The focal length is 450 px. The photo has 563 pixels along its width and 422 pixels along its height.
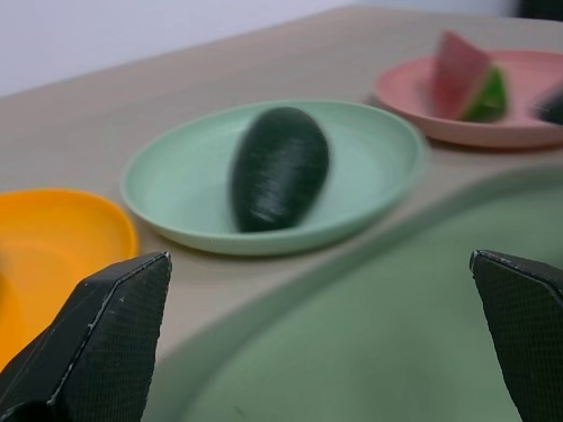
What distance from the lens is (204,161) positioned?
341mm

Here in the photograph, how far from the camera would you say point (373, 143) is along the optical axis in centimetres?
32.7

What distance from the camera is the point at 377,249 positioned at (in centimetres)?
23.4

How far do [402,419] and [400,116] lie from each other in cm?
24.1

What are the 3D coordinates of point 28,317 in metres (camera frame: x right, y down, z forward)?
(-0.125, 0.053, 0.216)

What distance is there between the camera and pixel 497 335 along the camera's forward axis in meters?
0.091

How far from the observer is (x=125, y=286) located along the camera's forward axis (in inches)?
3.04

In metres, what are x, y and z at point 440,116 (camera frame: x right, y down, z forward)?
(0.126, -0.075, 0.354)

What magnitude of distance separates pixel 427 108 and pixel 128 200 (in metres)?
0.251

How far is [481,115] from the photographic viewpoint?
12.74 inches

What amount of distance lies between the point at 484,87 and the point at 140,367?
0.310 meters

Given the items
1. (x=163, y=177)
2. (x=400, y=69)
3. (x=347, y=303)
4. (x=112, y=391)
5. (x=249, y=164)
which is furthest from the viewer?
(x=400, y=69)

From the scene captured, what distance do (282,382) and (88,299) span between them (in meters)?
0.118

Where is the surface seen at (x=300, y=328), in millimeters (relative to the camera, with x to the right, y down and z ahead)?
(8, 52, 194)

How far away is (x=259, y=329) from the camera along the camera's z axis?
0.196 meters

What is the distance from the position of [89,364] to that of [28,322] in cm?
18.1

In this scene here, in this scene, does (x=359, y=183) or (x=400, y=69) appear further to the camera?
(x=400, y=69)

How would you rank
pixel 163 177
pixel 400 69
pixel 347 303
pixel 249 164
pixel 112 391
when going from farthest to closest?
pixel 400 69 → pixel 163 177 → pixel 249 164 → pixel 347 303 → pixel 112 391

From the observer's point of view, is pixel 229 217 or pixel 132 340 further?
pixel 229 217

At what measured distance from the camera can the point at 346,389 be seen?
0.165 m

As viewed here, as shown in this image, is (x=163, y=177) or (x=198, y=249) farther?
(x=163, y=177)

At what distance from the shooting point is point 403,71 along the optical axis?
431 mm

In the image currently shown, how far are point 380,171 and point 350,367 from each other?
0.156m
